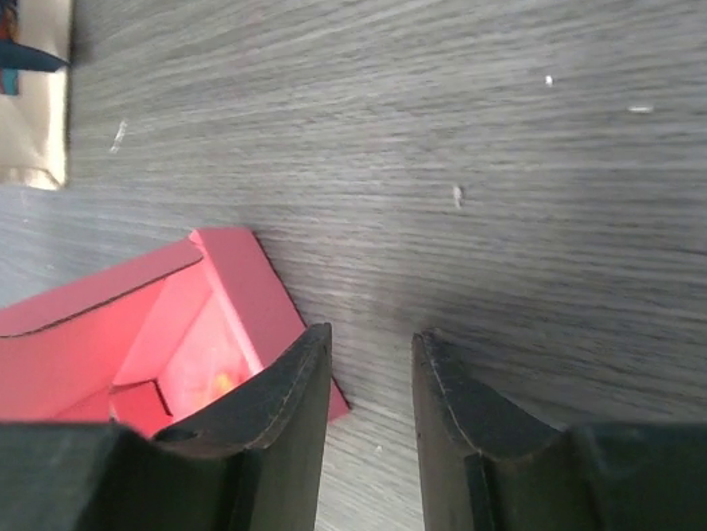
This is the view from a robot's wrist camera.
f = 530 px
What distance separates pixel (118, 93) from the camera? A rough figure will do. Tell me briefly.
Estimated at 27 cm.

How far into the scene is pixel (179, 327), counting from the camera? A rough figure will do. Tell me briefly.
24 cm, roughly.

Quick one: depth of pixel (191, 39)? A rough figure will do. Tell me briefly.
22 cm, roughly.

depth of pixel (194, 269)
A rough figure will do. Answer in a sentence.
It's 20 cm away.

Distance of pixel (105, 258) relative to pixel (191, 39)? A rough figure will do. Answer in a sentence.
The distance is about 15 cm.

